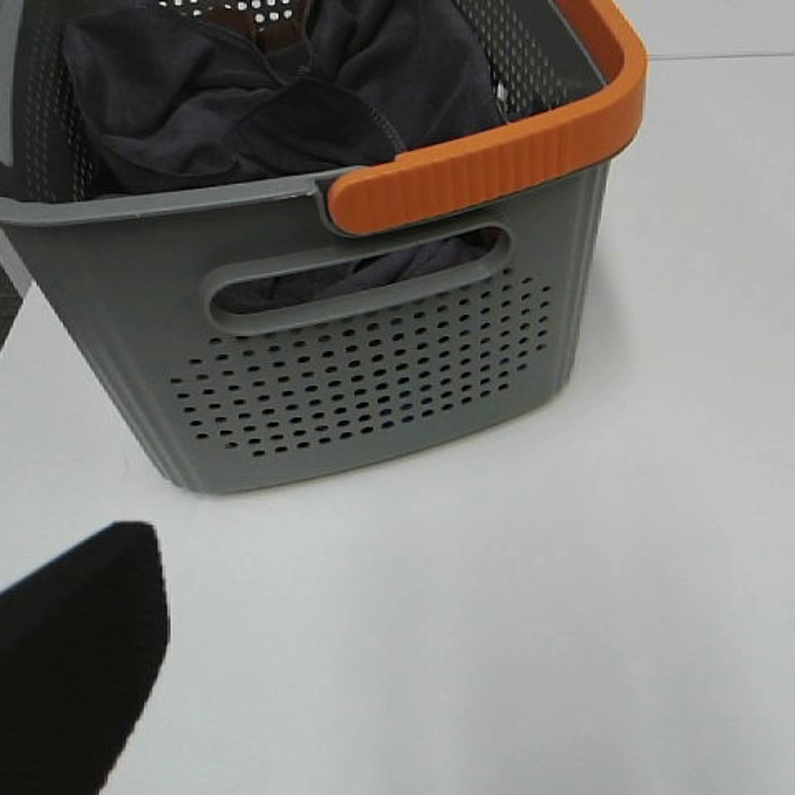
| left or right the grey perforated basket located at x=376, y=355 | left |
